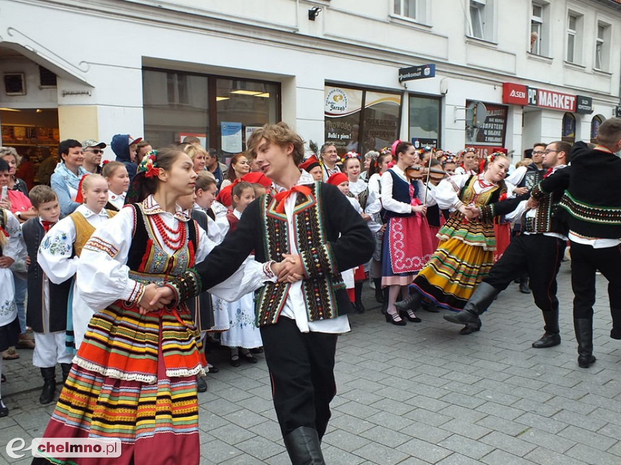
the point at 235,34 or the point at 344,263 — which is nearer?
the point at 344,263

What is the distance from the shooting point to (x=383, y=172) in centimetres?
705

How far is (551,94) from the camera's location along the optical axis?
18531 mm

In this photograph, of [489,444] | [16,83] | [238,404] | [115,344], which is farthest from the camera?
[16,83]

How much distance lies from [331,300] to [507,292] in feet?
20.9

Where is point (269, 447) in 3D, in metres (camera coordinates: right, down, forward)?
(-0.26, 1.36, 3.68)

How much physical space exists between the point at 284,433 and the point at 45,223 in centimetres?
296

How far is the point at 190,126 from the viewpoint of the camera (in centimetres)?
1046

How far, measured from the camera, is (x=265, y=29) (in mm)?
10664

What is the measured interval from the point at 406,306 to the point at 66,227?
11.9 ft

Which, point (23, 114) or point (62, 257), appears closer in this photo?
point (62, 257)

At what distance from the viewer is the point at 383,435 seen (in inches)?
151

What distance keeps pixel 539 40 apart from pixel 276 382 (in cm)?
1859

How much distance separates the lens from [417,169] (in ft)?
22.5

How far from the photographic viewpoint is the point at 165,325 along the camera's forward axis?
2785 millimetres

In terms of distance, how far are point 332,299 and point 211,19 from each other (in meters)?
8.13

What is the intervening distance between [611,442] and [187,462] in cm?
271

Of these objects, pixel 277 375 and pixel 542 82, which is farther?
pixel 542 82

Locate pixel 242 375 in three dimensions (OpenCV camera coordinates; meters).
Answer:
(-0.59, 1.25, 5.07)

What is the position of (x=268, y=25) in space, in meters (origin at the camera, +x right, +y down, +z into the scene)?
(-0.77, -3.81, 10.68)

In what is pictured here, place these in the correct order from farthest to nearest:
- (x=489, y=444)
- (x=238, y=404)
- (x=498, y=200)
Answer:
(x=498, y=200) → (x=238, y=404) → (x=489, y=444)

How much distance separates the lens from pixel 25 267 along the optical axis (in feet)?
15.5

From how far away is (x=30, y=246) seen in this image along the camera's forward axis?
4.60 meters
